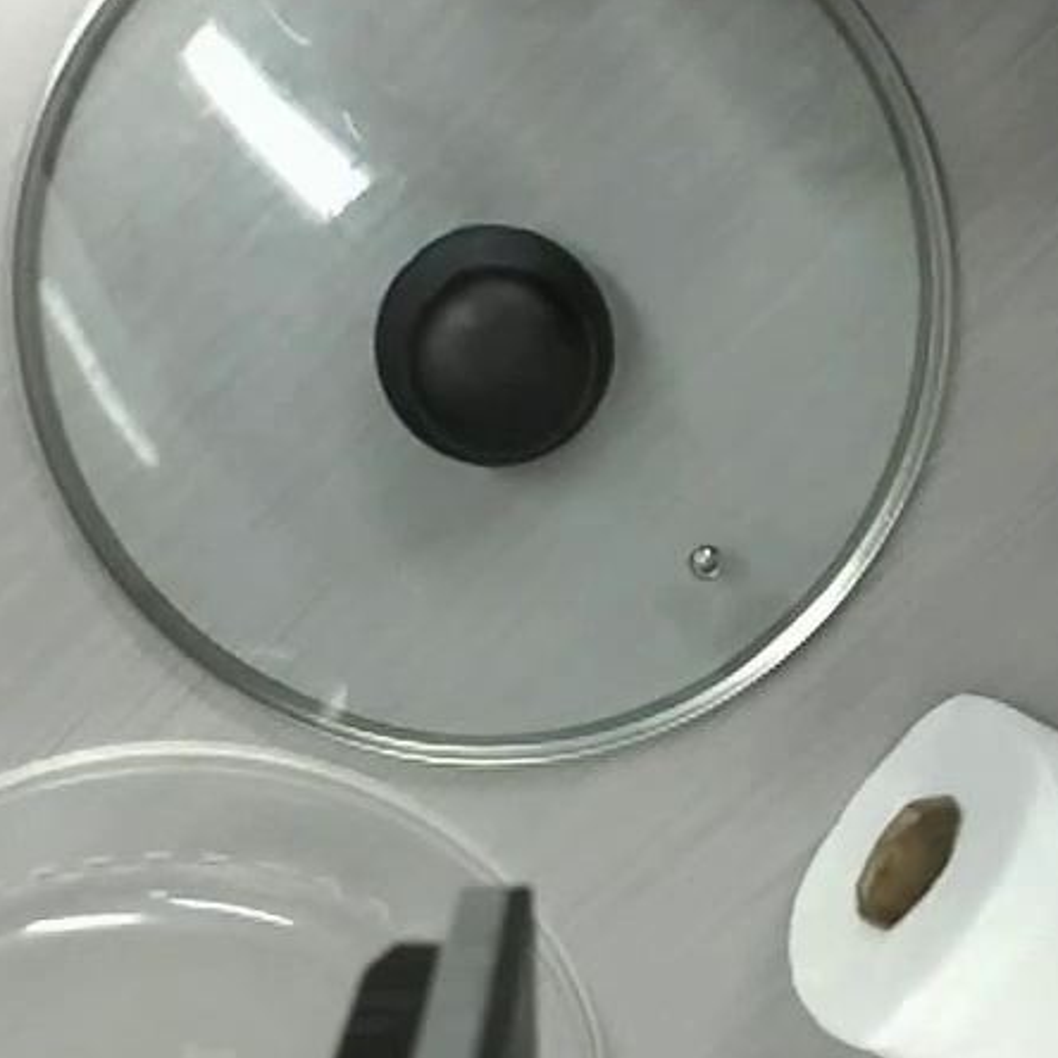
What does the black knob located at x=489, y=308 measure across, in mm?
About 59 mm.

